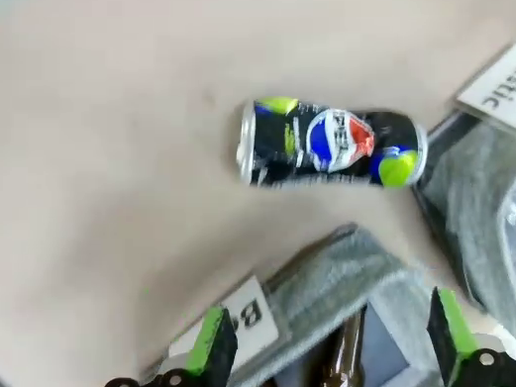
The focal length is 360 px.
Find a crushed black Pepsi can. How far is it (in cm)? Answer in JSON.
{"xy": [295, 142], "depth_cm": 22.8}
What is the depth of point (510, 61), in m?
0.26
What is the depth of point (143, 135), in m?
0.26
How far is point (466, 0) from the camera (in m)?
0.26
